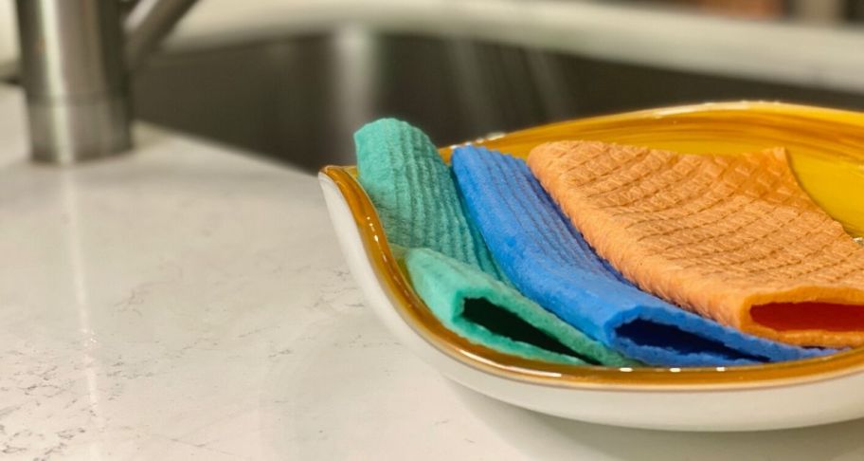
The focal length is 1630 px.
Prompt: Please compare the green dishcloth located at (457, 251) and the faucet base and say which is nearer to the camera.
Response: green dishcloth

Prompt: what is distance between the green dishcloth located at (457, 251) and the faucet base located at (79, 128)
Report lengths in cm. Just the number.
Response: 37.6

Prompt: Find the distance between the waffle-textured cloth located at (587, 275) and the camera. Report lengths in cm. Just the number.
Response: 51.4

